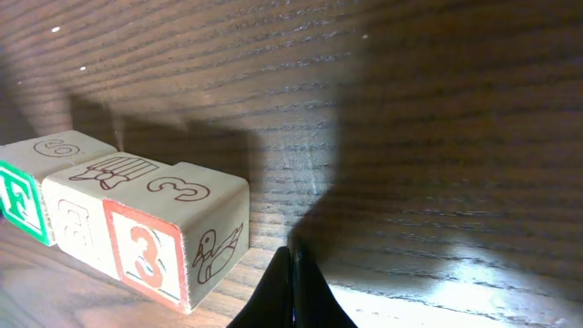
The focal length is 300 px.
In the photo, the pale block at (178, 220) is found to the left of the gripper.
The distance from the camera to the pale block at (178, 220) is 7.2 cm.
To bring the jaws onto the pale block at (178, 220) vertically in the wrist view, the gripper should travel 2.8 cm up.
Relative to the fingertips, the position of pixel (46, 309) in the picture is lower.
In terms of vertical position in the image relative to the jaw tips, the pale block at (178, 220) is further up.
